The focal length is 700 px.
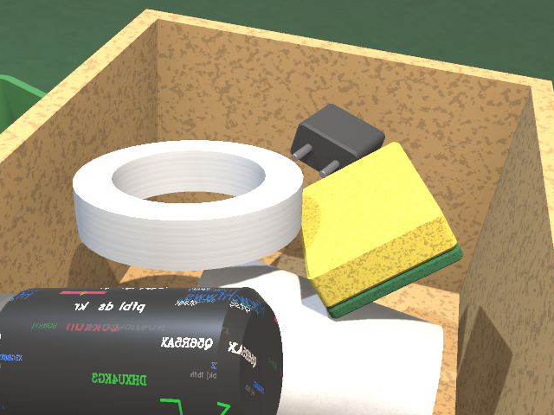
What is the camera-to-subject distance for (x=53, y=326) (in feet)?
0.860

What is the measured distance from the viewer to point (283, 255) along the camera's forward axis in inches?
20.93

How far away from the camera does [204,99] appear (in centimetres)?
47.5

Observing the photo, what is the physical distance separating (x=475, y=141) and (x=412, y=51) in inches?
83.55

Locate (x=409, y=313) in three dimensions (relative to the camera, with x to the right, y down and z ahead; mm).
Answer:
(93, 74, 494)

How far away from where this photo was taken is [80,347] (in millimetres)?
254

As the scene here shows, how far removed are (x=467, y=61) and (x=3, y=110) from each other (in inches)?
82.65

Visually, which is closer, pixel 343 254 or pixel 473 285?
pixel 343 254

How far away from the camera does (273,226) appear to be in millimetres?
317

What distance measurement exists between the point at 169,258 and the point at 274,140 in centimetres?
19.6

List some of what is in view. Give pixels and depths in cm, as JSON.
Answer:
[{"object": "jar", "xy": [119, 353], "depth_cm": 24.8}, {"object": "sponge", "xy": [372, 231], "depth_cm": 30.9}, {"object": "charger", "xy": [334, 140], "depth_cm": 39.7}]

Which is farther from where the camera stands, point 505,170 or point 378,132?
point 505,170

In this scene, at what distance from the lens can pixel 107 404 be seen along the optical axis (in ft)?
0.816

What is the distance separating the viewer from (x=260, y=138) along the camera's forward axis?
1.583 feet

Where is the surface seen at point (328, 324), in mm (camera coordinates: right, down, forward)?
(23, 52, 313)

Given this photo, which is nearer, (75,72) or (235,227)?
(235,227)

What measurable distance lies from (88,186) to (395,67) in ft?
0.675

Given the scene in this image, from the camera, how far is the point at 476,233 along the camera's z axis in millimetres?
485
